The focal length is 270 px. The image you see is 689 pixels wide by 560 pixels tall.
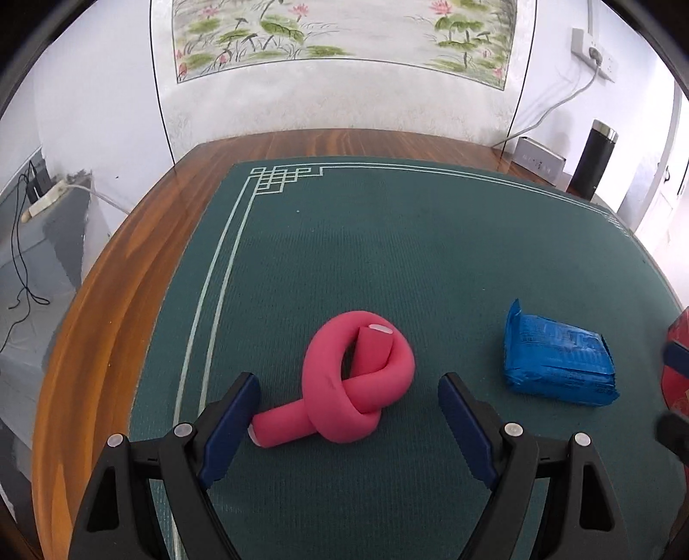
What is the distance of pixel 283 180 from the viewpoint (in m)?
0.254

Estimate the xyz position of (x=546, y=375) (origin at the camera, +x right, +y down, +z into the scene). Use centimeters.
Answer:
(10.5, 3.8, 10.7)

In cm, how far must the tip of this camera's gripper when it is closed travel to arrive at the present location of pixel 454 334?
6.6

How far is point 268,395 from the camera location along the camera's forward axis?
0.384 ft

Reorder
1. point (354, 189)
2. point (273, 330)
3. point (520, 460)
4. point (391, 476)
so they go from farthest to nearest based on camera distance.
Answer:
point (354, 189), point (273, 330), point (391, 476), point (520, 460)

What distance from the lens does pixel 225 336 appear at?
136 mm

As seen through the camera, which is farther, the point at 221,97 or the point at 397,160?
the point at 221,97

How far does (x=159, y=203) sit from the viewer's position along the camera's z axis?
9.39 inches

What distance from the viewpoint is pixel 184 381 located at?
116mm

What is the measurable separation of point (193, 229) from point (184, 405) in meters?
0.159

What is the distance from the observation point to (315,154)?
0.316 m

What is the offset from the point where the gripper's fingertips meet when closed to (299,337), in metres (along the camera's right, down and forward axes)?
(-0.026, -0.016, 0.008)

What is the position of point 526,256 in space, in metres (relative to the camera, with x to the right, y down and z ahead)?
(0.162, -0.042, 0.198)

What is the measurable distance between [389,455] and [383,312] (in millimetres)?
79

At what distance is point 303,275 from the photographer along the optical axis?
0.167 meters

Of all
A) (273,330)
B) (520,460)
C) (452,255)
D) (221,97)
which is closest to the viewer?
(520,460)

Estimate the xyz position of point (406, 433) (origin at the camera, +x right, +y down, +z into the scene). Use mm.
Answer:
(27, 59, 109)

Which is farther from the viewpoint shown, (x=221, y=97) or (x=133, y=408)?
(x=221, y=97)

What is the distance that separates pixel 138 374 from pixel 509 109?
0.713 meters

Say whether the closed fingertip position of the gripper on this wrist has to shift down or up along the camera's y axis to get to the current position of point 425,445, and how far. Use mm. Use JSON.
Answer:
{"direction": "down", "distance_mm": 30}

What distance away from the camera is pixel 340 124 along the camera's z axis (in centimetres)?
42.0

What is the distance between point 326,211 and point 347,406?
172mm

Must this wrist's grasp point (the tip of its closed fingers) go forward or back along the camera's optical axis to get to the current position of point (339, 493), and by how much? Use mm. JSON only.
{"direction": "back", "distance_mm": 40}

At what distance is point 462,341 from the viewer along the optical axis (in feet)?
0.462

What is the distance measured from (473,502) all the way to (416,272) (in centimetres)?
14.3

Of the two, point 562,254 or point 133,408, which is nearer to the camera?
point 133,408

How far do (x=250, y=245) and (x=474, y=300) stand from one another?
163 mm
